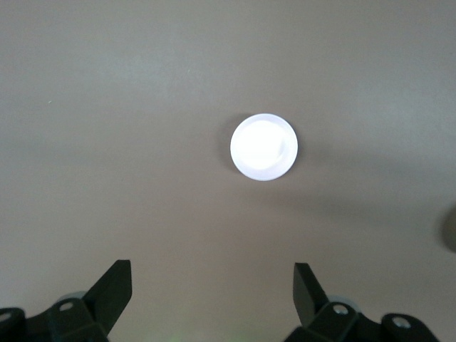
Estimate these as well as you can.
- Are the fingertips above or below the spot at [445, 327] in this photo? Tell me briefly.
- In the photo, the fingertips are above the spot at [445, 327].
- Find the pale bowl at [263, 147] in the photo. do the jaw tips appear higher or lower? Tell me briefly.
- The jaw tips are lower in the photo.
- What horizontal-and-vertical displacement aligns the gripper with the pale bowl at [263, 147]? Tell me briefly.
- 7.3 cm to the right and 8.0 cm up, roughly.
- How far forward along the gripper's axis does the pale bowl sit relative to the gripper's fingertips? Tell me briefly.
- 36.6 cm in the pointing direction.
